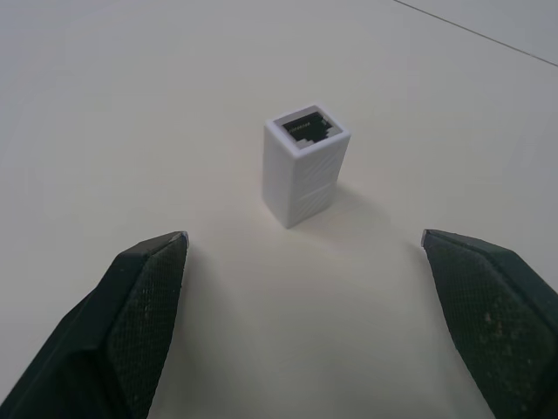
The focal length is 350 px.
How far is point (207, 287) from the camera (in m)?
0.102
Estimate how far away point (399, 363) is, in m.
0.089
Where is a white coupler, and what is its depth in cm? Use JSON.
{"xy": [306, 167], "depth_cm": 9.2}
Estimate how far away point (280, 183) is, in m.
0.101
